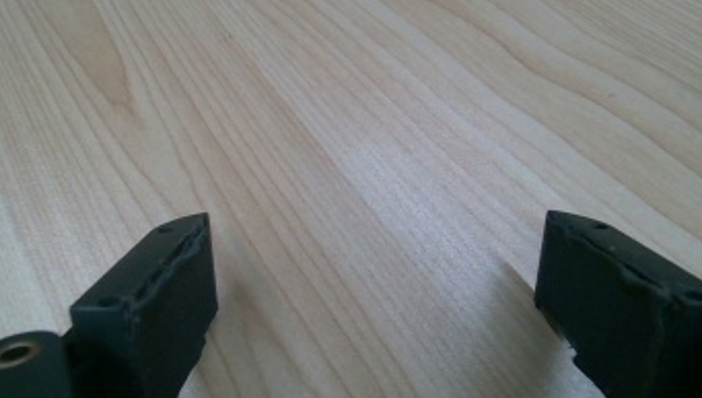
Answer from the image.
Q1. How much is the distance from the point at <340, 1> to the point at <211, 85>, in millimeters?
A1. approx. 55 mm

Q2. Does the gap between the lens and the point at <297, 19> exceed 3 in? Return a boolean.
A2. true

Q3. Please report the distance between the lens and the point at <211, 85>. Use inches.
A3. approx. 5.3 in

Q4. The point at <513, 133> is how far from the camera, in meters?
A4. approx. 0.128 m

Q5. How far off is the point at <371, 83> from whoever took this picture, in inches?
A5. approx. 5.3 in

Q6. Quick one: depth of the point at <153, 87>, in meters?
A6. approx. 0.133 m

